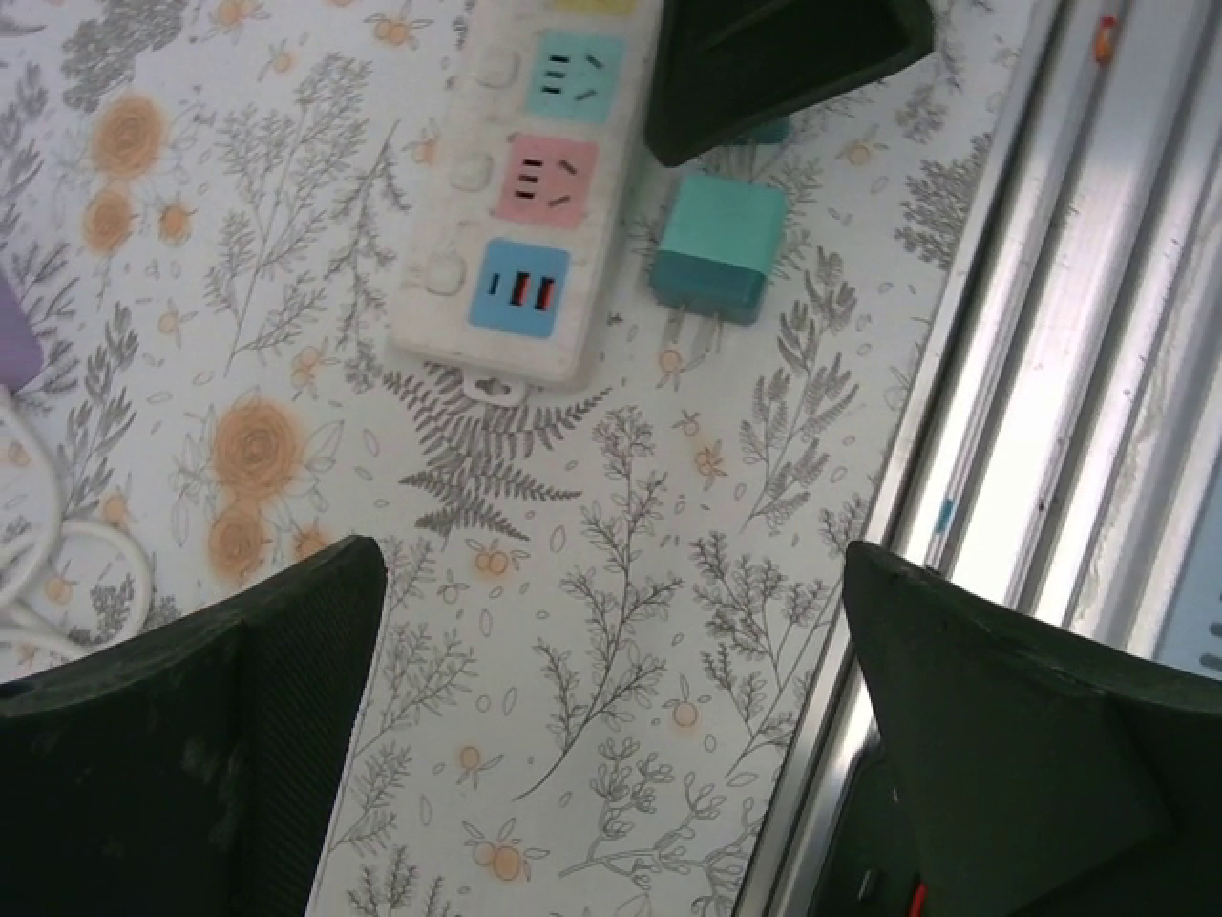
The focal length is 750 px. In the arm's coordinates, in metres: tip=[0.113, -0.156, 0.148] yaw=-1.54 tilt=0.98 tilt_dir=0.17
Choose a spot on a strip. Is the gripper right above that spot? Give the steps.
Strip: pixel (526, 190)
Where the gripper would land: (692, 543)
Gap right in the picture ~ -0.057 m
Gap up in the picture ~ 0.134 m
Picture right, in the arm's axes = (cos(yaw), sin(yaw)) = (cos(-1.54), sin(-1.54)) = (0.031, -1.000)
Picture up, in the arm's axes = (-sin(yaw), cos(yaw)) = (1.000, 0.031)
Move = gap right * picture right + gap up * picture up = -0.057 * (0.031, -1.000) + 0.134 * (1.000, 0.031) = (0.132, 0.061) m
Target = tip + move = (0.113, -0.156) + (0.132, 0.061) = (0.245, -0.095) m
Distance to move = sqrt(0.132**2 + 0.061**2) = 0.145 m
Lined up (within 0.02 m)? 0.145 >= 0.02, so no
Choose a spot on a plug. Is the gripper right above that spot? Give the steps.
Plug: pixel (715, 249)
Where the gripper would land: (692, 543)
Gap right in the picture ~ 0.013 m
Gap up in the picture ~ 0.106 m
Picture right, in the arm's axes = (cos(yaw), sin(yaw)) = (cos(-1.54), sin(-1.54)) = (0.031, -1.000)
Picture up, in the arm's axes = (-sin(yaw), cos(yaw)) = (1.000, 0.031)
Move = gap right * picture right + gap up * picture up = 0.013 * (0.031, -1.000) + 0.106 * (1.000, 0.031) = (0.106, -0.010) m
Target = tip + move = (0.113, -0.156) + (0.106, -0.010) = (0.219, -0.166) m
Distance to move = sqrt(0.106**2 + (-0.010)**2) = 0.106 m
Lined up (within 0.02 m)? 0.106 >= 0.02, so no
